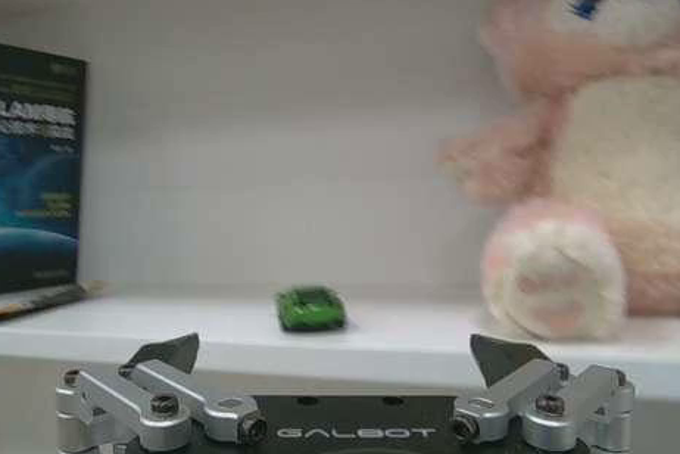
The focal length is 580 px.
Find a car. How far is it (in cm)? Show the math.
Pixel: (311, 305)
Endpoints: (275, 309), (345, 309)
Span in the image = 345 - 275 = 70 px
Actual span ≈ 4.4 cm
Depth = focal length · actual span / span in the image = 580 · 4.4 / 70 = 36.5 cm
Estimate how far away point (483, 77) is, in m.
0.50
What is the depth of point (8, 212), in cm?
59.7
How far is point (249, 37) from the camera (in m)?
0.58
